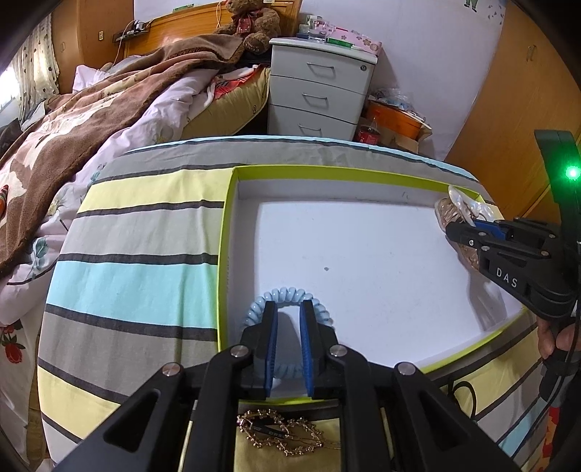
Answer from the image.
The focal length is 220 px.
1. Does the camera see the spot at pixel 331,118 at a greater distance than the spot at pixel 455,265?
yes
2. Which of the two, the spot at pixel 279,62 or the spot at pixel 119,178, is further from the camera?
Farther: the spot at pixel 279,62
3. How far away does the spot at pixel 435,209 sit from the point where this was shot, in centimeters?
Looks like 19.8 centimeters.
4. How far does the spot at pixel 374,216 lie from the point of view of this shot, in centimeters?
The camera is 18.3 centimeters from the spot at pixel 374,216.
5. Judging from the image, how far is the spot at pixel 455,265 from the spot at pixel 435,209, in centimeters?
Best guess: 6.6 centimeters.
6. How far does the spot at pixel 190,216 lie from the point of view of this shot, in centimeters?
Maybe 16.6 centimeters.
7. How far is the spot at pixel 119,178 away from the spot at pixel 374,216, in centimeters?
I get 26.7 centimeters.
